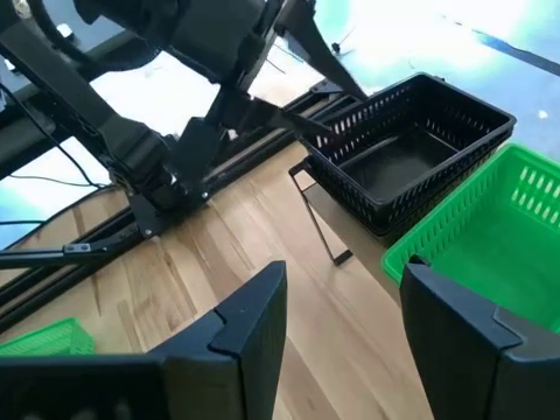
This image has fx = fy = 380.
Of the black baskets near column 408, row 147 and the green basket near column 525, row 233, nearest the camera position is the green basket.
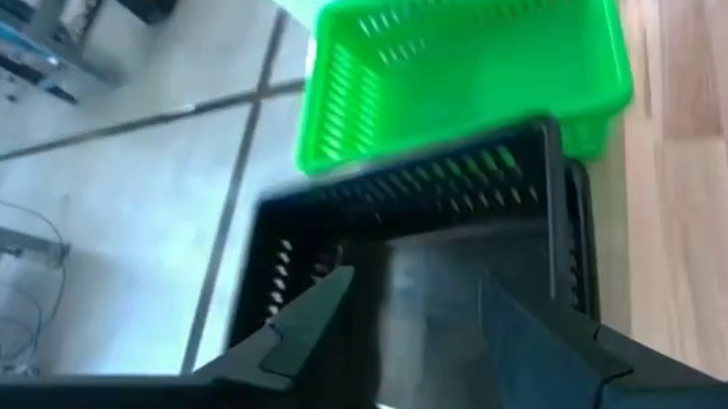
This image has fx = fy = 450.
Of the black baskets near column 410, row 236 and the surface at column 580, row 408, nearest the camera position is the surface at column 580, row 408.
